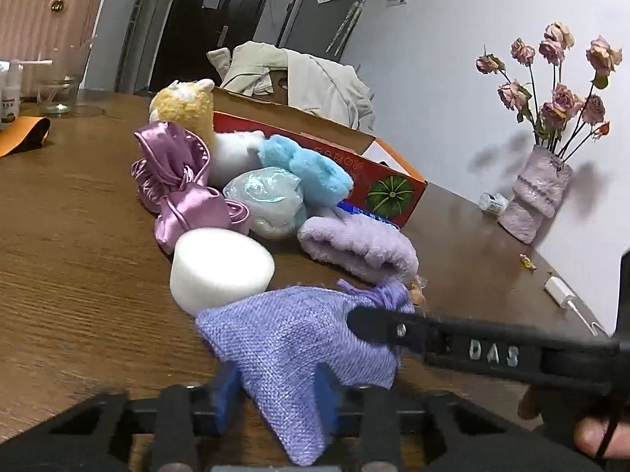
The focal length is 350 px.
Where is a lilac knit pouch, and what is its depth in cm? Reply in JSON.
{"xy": [275, 334], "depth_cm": 16.0}
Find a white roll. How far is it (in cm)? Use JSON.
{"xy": [218, 268], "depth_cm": 19.1}
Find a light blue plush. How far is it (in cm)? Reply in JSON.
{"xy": [325, 183], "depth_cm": 27.4}
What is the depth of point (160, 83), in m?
4.002
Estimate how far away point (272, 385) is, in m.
0.151
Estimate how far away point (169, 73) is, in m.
3.934
